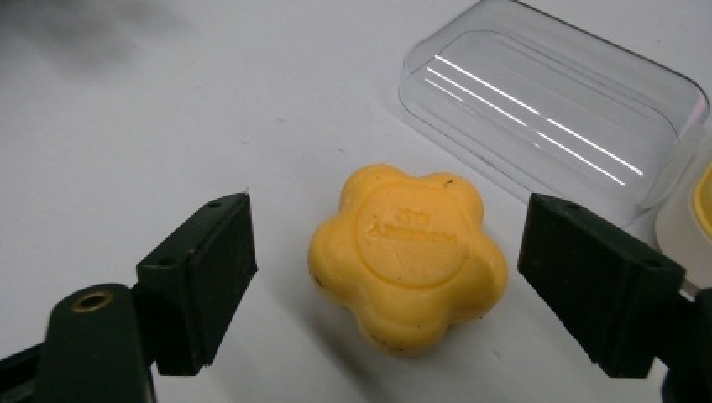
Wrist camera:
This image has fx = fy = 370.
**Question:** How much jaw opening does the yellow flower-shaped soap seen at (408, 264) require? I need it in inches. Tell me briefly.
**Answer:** Measured across, the yellow flower-shaped soap seen at (408, 264) comes to 2.4 in.

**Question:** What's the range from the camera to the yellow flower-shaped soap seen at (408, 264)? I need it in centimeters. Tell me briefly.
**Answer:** The z-distance from the camera to the yellow flower-shaped soap seen at (408, 264) is 10.8 cm.

